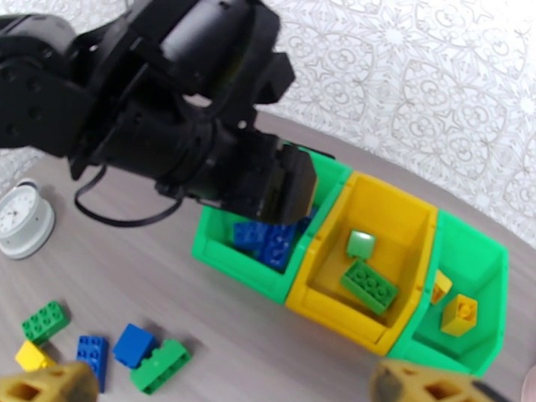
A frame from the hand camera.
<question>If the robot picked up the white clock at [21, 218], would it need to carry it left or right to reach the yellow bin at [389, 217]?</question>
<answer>Right.</answer>
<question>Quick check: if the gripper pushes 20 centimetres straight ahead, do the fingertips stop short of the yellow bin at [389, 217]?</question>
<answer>Yep.</answer>
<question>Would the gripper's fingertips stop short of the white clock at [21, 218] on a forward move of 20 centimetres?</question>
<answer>Yep.</answer>
